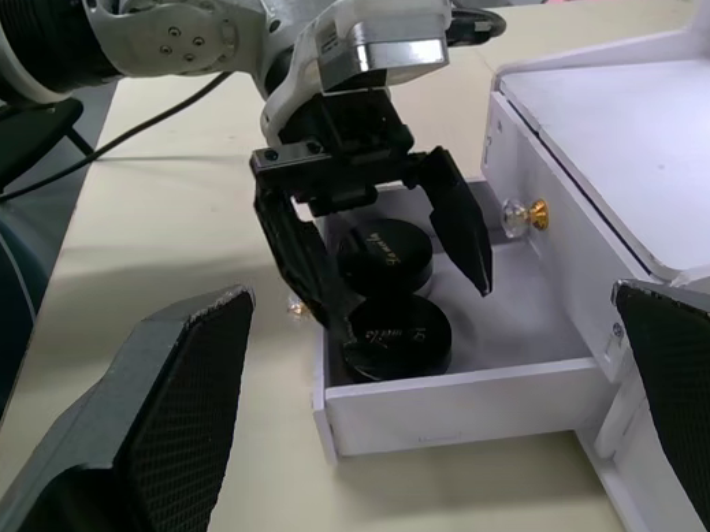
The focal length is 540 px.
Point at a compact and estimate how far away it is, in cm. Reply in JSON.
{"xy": [404, 331], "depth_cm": 24.8}
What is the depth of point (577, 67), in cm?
28.4
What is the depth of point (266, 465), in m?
0.246
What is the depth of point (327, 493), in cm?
23.7
